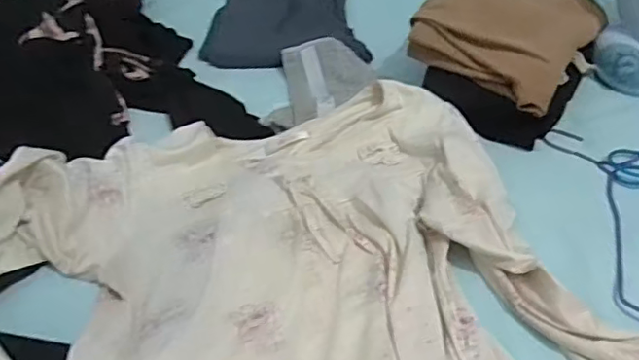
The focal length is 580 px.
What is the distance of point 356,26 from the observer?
97.4cm

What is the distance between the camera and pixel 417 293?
514 millimetres

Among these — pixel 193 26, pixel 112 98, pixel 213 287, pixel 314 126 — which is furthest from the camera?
pixel 193 26

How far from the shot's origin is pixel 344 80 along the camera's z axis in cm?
80.8

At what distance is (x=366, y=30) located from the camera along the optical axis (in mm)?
969

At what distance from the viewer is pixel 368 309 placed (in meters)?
0.523

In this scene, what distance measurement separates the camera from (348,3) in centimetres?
103.0

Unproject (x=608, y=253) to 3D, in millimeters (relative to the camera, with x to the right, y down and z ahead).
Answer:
(289, 73, 550)

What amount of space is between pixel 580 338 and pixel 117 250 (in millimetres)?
454

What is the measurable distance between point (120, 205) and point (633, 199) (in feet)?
1.864

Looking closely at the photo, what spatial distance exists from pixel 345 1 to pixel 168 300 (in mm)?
678

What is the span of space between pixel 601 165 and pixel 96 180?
0.582 metres

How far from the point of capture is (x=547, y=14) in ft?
2.409

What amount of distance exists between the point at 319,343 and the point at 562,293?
215mm

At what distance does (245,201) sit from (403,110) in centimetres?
22.1

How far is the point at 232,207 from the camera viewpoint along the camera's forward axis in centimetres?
61.0

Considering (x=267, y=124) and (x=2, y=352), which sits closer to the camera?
(x=2, y=352)

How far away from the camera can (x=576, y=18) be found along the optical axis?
2.458ft

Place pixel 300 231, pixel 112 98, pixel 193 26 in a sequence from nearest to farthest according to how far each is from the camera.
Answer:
pixel 300 231 < pixel 112 98 < pixel 193 26

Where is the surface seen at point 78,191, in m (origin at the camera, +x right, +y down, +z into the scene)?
(-0.257, 0.013, 0.645)

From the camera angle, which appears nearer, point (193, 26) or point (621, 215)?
point (621, 215)

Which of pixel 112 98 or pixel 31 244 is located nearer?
pixel 31 244

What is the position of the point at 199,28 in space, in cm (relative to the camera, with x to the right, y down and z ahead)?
(-19.3, -24.7, 97.3)
